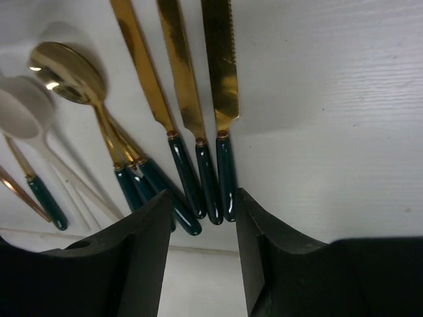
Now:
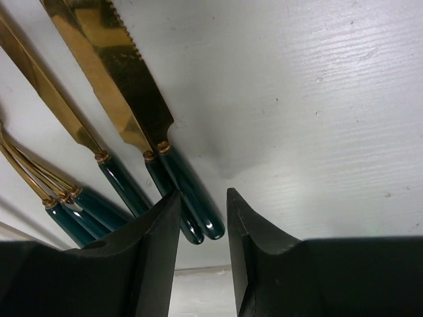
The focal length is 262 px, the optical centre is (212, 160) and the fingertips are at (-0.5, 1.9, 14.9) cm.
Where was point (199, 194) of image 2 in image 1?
[232, 180]
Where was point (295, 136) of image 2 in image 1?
[331, 142]
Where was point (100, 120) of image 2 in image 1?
[176, 104]
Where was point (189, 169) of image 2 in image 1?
[231, 157]
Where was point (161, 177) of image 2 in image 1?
[205, 161]
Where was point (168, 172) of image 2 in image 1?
[212, 158]
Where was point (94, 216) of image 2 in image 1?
[150, 183]
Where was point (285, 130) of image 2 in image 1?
[324, 136]
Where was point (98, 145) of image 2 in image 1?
[172, 124]
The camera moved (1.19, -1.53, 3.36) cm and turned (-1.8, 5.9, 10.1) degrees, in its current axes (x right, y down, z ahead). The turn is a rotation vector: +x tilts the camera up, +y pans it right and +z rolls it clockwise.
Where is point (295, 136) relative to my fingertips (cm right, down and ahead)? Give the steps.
In image 1: (331, 142)
Lens distortion: small
Corrected for the turn = (331, 142) rotated by (1.8, -5.9, -10.1) degrees = (295, 117)
Parallax in y = 117 - 136 = -19 px
Pixels from centre = 117 - 160 = -43 px
Depth = (focal length · move down - pixels from centre · move ahead) / parallax = (262 · (-1.53) - (-43) · 3.36) / (-19) = (-400.86 - (-144.48)) / (-19) = -256.38 / (-19) = 13.5 cm
Right of the camera = (x - centre x) · depth / focal length = (295 - 212) · 13.5 / 262 = 4.3 cm
Down from the camera = (y - centre y) · depth / focal length = (136 - 160) · 13.5 / 262 = -1.2 cm
Offset = (right, down, depth) - fingertips = (4.3, -1.2, 13.5) - (-0.5, 1.9, 14.9) = (4.8, -3.1, -1.4) cm
Would closing now pinch that exact spot? no
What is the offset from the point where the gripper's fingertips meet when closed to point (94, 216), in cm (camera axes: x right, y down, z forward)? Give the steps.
In image 1: (150, 183)
Lens distortion: small
Corrected for the turn = (150, 183) rotated by (1.8, -5.9, -10.1) degrees = (126, 189)
Parallax in x = 126 - 94 = 32 px
Pixels from centre = 126 - 212 = -86 px
Depth = (focal length · move right - pixels from centre · move ahead) / parallax = (262 · 1.19 - (-86) · 3.36) / 32 = (311.78 - (-288.96)) / 32 = 600.74 / 32 = 18.8 cm
Right of the camera ≈ -8.6 cm
Down from the camera ≈ 4.1 cm
Offset = (right, down, depth) - fingertips = (-8.6, 4.1, 18.8) - (-0.5, 1.9, 14.9) = (-8.1, 2.2, 3.9) cm
Would closing now pinch that exact spot? no
